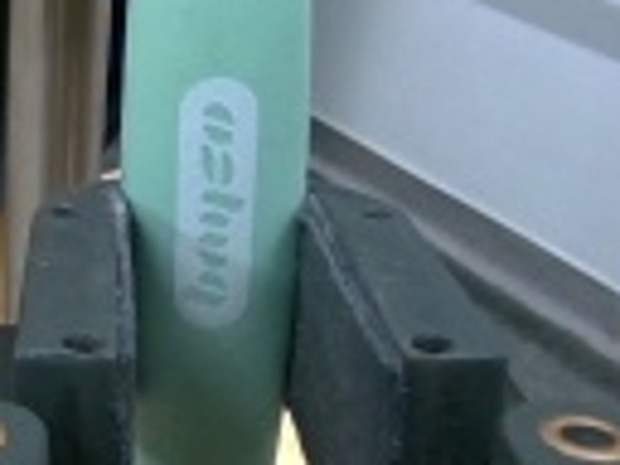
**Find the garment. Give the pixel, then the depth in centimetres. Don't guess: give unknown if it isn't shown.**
unknown

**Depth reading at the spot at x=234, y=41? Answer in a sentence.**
The picture puts the spot at x=234, y=41 at a depth of 9.0 cm.

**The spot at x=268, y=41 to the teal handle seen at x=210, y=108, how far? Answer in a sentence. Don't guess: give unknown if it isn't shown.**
The estimated distance from the teal handle seen at x=210, y=108 to the spot at x=268, y=41 is 0.8 cm.

